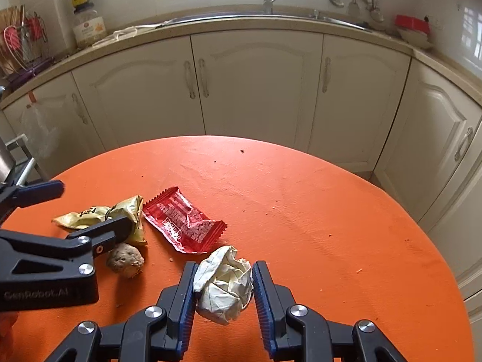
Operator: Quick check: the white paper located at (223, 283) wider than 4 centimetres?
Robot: no
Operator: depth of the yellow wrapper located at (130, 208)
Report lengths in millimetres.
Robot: I'd say 150 millimetres.
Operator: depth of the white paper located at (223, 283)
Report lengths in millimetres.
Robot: Roughly 102 millimetres.
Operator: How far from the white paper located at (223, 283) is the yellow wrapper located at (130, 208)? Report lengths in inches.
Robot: Estimated: 3.4 inches.
